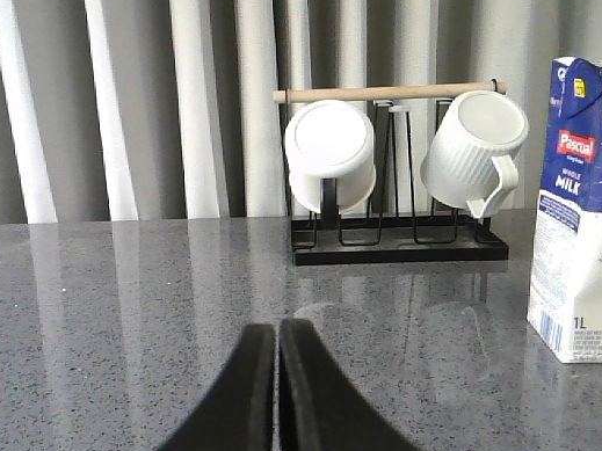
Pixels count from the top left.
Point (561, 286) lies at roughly 39 cm from the camera.
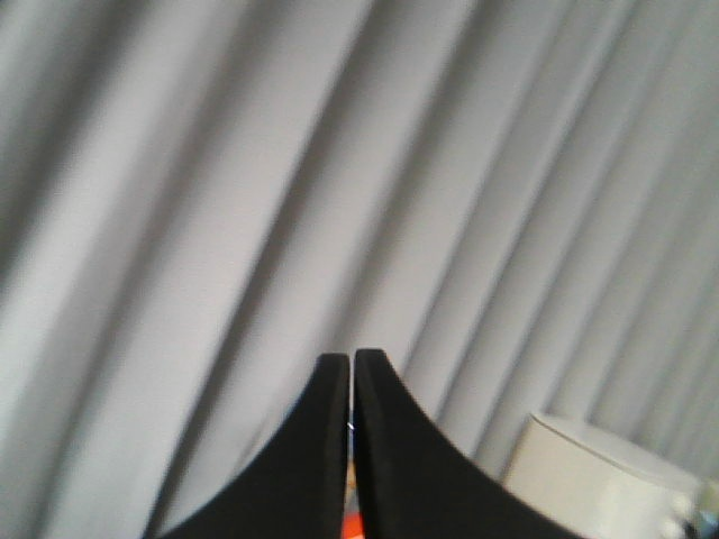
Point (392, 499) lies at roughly 6 cm from the camera.
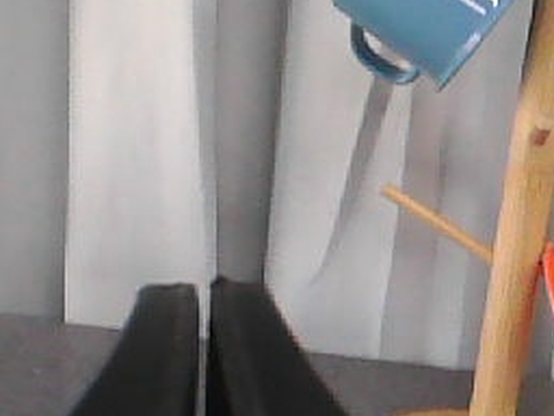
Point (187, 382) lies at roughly 10 cm from the camera.
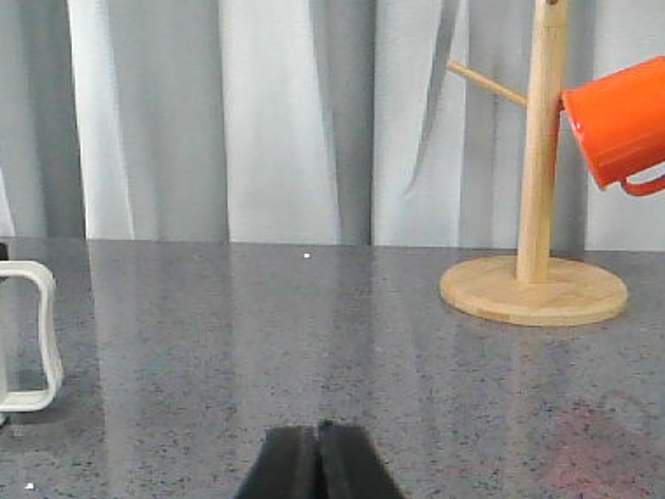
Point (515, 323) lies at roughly 58 cm from the camera.
